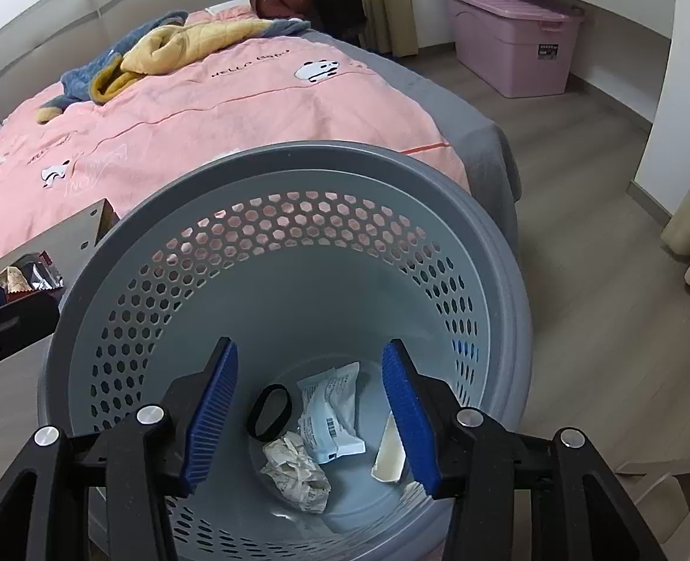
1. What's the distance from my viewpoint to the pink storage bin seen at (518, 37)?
115.6 cm or so.
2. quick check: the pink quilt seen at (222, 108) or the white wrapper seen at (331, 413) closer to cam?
The white wrapper sits closer.
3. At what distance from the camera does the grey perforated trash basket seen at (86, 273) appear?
The camera is 19.4 cm from the grey perforated trash basket seen at (86, 273).
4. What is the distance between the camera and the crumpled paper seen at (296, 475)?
It's roughly 30.3 cm from the lens.
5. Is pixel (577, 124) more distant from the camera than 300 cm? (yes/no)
No.
